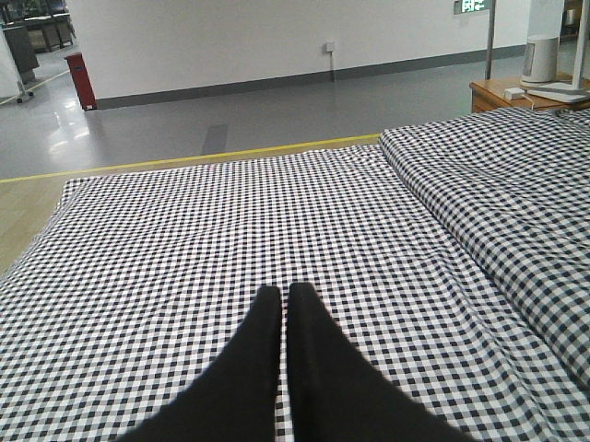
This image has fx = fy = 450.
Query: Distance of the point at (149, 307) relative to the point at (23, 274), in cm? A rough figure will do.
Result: around 38 cm
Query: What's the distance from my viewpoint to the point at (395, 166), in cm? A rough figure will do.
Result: around 129 cm
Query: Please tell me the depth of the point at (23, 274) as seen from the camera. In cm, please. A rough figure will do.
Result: around 106 cm
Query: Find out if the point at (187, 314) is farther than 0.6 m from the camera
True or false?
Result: true
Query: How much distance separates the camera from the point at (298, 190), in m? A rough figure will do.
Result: around 1.26 m
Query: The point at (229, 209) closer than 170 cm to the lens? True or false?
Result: true
